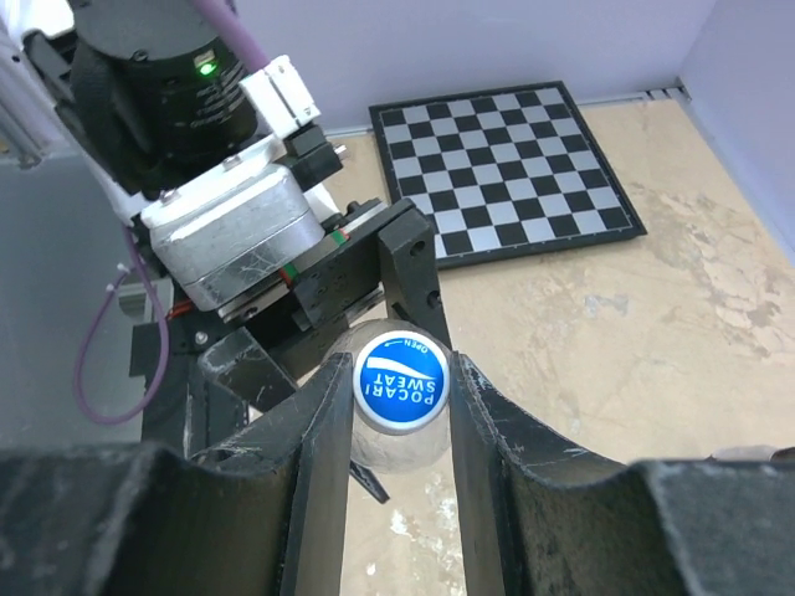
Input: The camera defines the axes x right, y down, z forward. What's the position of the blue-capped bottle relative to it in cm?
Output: -0.1, 1.6, 13.2
